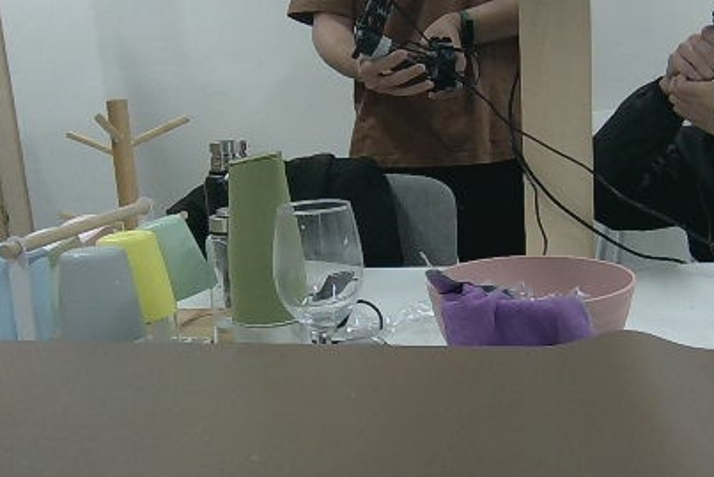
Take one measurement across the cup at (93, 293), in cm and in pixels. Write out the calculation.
True size: about 6.5 cm
Edge pixels: (59, 293), (137, 293)
Apparent size = 137 - 59 = 78 px
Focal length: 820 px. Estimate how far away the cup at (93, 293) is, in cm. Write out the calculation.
Depth = focal length * true size / apparent size = 820 * 6.5 / 78 = 68.3 cm
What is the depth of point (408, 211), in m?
1.417
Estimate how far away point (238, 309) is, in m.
0.739
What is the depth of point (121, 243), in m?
0.778
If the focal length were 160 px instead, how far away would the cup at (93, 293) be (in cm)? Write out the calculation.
Depth = focal length * true size / apparent size = 160 * 6.5 / 78 = 13.3 cm
